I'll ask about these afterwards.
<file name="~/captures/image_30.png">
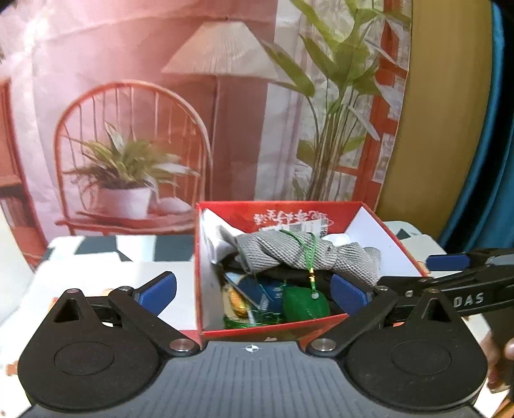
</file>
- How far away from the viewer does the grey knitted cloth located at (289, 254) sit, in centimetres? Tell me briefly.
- It's roughly 29.0 cm from the lens.
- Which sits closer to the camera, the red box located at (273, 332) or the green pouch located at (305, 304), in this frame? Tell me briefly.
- The red box is nearer the lens.
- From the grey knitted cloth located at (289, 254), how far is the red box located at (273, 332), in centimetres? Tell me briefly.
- Around 11.3 cm.
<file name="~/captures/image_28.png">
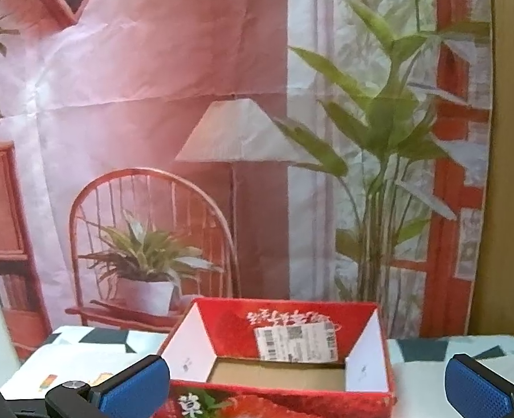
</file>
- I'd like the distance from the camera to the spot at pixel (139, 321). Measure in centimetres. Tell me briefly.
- Maybe 102.1 cm.
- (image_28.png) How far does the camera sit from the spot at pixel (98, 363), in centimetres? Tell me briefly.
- Roughly 76.1 cm from the viewpoint.
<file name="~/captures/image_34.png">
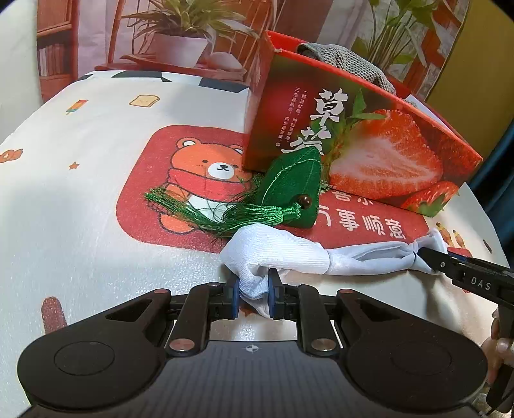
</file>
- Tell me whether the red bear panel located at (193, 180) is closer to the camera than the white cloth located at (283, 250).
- no
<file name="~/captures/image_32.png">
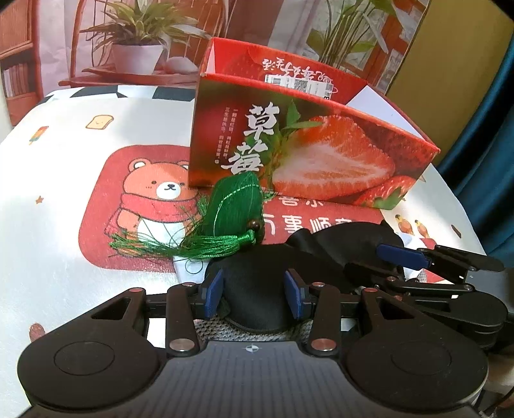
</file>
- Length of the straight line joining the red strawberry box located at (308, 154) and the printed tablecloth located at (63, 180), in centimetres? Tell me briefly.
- Looks like 27.3 cm.
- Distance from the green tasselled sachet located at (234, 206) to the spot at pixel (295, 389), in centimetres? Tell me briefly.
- The distance is about 14.5 cm.
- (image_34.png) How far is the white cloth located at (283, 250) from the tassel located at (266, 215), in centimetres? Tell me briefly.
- 3.9 cm
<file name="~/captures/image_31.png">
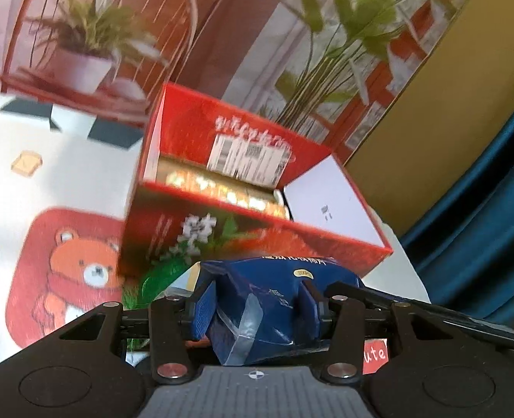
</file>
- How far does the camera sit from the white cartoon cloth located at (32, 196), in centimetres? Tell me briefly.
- I'd say 25.3 cm.
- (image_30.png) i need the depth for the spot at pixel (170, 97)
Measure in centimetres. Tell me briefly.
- About 41.6 cm.
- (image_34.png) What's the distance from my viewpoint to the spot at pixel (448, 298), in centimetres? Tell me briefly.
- That's 19.7 cm.
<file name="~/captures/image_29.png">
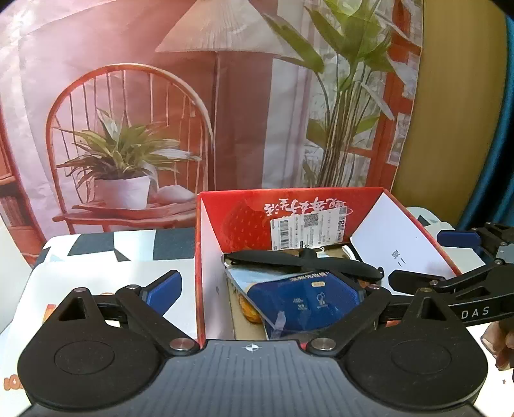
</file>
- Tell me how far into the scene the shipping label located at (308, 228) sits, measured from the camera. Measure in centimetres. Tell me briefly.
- The camera is 36.0 cm from the shipping label located at (308, 228).
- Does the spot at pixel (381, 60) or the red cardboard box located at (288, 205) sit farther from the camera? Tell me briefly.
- The spot at pixel (381, 60) is further away.
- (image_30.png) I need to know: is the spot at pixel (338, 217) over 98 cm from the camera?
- no
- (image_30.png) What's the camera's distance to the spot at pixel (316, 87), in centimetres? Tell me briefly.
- I'd estimate 46.0 cm.
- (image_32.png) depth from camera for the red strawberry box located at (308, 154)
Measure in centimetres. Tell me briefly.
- Looks like 22.8 cm.
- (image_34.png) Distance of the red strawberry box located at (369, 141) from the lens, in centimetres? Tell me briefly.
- Around 20.5 cm.
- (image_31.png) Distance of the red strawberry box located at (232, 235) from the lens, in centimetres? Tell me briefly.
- It's about 24.3 cm away.
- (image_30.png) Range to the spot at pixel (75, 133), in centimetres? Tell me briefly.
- About 39.5 cm from the camera.
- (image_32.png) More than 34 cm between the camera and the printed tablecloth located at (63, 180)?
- no
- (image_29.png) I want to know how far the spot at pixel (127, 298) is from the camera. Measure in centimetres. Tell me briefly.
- Approximately 7.9 cm.
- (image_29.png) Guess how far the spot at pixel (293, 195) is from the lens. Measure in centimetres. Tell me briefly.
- I'd estimate 32.5 cm.
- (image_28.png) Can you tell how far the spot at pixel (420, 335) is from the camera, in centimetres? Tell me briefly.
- The spot at pixel (420, 335) sits about 88.2 cm away.
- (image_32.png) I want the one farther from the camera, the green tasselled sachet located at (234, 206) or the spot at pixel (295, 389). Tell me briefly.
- It's the green tasselled sachet located at (234, 206).
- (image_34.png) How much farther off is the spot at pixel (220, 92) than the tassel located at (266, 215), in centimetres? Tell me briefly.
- 18.4 cm.
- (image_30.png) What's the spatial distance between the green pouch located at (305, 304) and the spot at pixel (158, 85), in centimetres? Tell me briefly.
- Approximately 45.9 cm.
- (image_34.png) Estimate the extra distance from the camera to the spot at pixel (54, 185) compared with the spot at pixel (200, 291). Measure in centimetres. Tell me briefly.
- About 7.2 cm.
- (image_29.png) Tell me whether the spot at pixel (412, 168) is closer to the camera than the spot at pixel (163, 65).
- no
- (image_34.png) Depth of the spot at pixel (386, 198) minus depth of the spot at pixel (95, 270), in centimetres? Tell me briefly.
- 12.8 cm farther.
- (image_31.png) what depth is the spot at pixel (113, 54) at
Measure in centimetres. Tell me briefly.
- Looks like 44.6 cm.
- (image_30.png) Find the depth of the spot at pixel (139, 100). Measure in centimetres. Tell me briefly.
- Somewhere near 40.3 cm.
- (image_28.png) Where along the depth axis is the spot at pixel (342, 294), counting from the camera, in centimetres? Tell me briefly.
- Close to 91.6 cm.
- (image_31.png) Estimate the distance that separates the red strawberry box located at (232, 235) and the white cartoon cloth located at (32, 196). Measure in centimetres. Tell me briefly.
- Roughly 24.0 cm in a straight line.
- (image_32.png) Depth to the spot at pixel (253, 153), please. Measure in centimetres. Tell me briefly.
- I'd estimate 22.1 cm.
